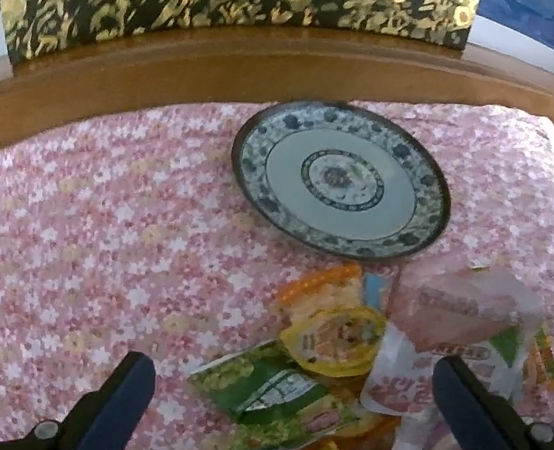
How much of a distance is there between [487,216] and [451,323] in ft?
0.642

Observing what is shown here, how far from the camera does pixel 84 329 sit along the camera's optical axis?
0.560 feet

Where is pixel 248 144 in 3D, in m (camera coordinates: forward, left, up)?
(0.270, 0.023, 0.064)

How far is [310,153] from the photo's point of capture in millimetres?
288

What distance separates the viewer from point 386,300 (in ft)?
0.603

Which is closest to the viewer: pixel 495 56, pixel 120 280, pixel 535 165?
pixel 120 280

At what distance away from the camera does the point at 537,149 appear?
0.371 meters

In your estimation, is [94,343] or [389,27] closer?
[94,343]

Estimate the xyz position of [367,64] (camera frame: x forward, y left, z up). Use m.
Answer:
(0.301, -0.084, 0.155)

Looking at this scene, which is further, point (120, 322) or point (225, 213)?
point (225, 213)

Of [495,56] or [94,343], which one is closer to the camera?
[94,343]

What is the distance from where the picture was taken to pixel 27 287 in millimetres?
181

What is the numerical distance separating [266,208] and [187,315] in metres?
0.088

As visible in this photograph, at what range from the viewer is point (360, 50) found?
0.295 meters

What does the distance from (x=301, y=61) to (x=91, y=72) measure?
0.586ft

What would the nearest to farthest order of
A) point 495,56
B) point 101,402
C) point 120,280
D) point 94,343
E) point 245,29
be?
1. point 101,402
2. point 94,343
3. point 120,280
4. point 245,29
5. point 495,56

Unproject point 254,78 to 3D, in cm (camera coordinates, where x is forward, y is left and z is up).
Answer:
(28.6, 2.0, 12.8)

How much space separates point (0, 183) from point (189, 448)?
25.8 centimetres

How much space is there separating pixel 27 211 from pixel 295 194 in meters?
0.209

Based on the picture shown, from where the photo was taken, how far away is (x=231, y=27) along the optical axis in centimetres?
28.0

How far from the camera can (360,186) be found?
0.272 metres

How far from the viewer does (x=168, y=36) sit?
0.860 feet

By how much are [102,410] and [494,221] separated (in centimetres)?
31.2
